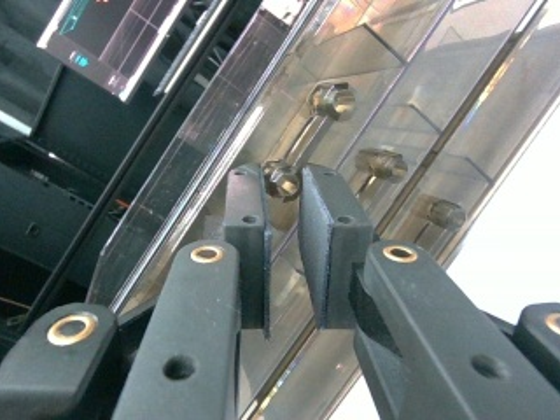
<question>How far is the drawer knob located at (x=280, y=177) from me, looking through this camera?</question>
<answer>10.7cm</answer>
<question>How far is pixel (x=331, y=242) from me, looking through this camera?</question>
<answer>8.2cm</answer>
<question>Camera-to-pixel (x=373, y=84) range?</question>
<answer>13.0cm</answer>
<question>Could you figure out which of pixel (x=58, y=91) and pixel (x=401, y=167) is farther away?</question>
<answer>pixel (x=58, y=91)</answer>
